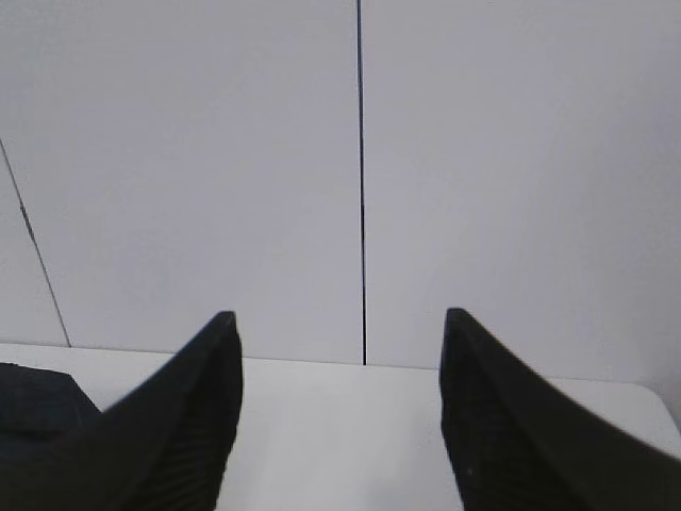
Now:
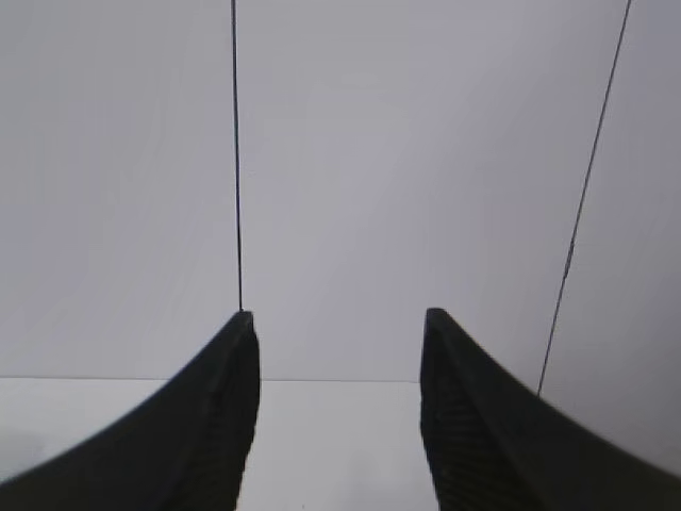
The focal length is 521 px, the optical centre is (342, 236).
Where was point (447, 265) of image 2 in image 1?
[597, 251]
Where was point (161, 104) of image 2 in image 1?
[272, 82]
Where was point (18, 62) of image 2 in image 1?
[129, 46]
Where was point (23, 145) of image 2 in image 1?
[140, 132]
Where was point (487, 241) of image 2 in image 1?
[651, 222]
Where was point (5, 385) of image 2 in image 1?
[136, 365]
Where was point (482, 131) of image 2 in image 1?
[652, 90]
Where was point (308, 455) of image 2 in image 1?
[436, 457]
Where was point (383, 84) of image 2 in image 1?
[526, 40]
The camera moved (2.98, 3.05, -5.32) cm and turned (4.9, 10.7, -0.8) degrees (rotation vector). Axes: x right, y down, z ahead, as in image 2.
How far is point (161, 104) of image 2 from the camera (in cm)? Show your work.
Match in image 1: (272, 82)
Lens distortion: small
Corrected for the turn = (272, 82) rotated by (-4.9, -10.7, 0.8) degrees = (174, 122)
Disparity in y = 122 − 104 = 18 px
Pixels from centre = 122 − 236 = -114 px
Depth = (focal length × move down − pixels from centre × move ahead) ÷ disparity = (521 × 3.05 − (-114) × (-5.32)) ÷ 18 = (1589.05 − 606.48) ÷ 18 = 982.57 ÷ 18 = 54.6 cm
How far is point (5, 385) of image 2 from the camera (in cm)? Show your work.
Match in image 1: (136, 365)
Lens distortion: small
Corrected for the turn = (136, 365) rotated by (-4.9, -10.7, 0.8) degrees = (3, 425)
Disparity in y = 425 − 385 = 40 px
Pixels from centre = 425 − 236 = 189 px
Depth = (focal length × move down − pixels from centre × move ahead) ÷ disparity = (521 × 3.05 − 189 × (-5.32)) ÷ 40 = (1589.05 − (-1005.48)) ÷ 40 = 2594.53 ÷ 40 = 64.9 cm
